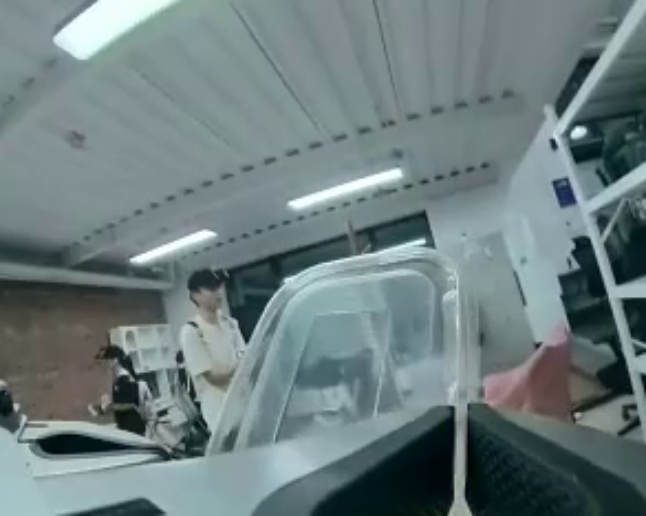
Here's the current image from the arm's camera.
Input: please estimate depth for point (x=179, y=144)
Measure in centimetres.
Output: 281.7
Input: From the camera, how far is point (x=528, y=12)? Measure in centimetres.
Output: 160.8
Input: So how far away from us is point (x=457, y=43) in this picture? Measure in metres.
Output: 1.957
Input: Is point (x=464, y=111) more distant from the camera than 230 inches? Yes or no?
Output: no
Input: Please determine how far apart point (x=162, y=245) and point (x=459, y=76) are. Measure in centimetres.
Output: 359.9
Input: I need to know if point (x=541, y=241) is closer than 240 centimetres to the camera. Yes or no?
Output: no
